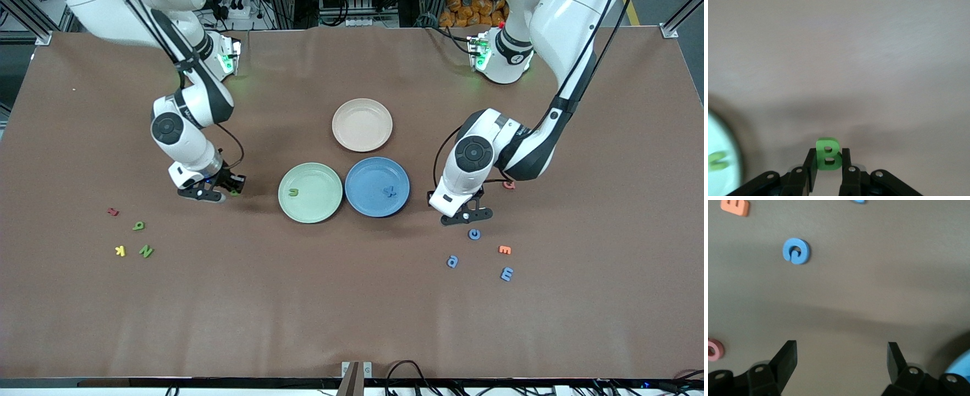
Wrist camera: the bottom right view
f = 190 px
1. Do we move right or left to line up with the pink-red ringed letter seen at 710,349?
Should be left.
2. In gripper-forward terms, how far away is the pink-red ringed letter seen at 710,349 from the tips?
That'd be 11.3 centimeters.
